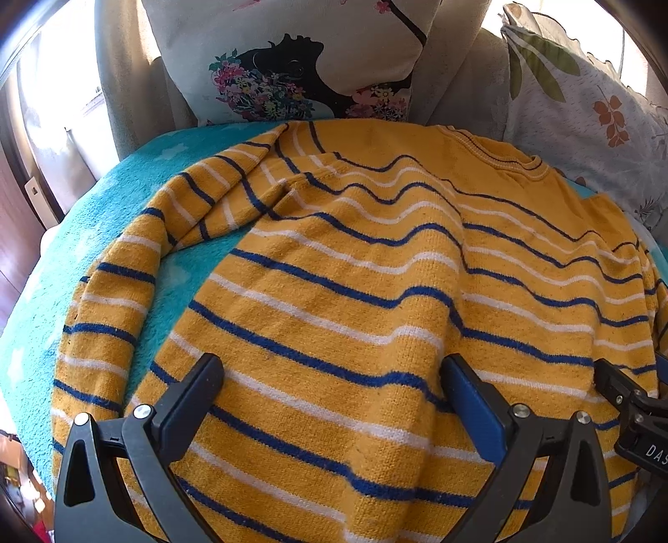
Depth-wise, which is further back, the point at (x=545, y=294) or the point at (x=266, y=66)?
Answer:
Looks like the point at (x=266, y=66).
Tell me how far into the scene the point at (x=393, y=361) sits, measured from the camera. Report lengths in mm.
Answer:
Close to 92 millimeters.
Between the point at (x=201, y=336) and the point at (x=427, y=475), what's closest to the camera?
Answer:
The point at (x=427, y=475) sits closer.
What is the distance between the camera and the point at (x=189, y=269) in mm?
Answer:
146 millimeters or so.
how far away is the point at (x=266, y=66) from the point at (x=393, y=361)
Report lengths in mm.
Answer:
Approximately 304 millimeters.
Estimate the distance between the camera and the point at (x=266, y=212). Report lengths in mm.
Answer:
Depth: 162 millimeters.
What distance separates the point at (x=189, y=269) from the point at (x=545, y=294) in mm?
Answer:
It comes to 224 millimeters.
